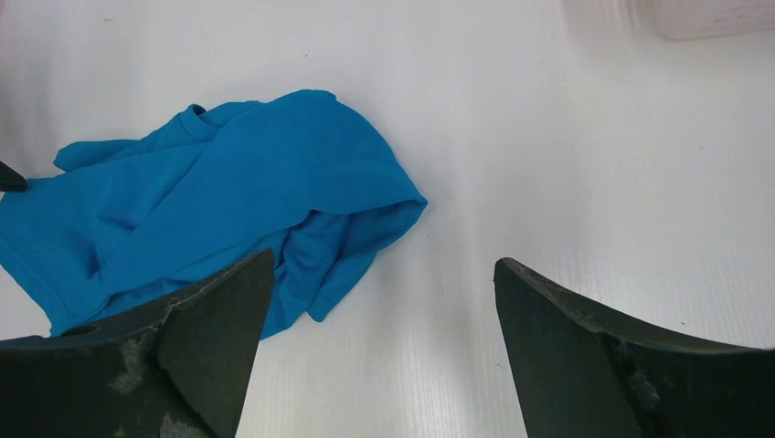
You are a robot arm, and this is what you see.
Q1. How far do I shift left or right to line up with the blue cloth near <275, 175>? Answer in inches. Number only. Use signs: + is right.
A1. -2.9

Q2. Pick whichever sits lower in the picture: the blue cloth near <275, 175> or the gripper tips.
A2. the gripper tips

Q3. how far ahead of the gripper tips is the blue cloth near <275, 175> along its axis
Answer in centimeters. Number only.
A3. 10.8

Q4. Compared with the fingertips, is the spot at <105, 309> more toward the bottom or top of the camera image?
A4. bottom

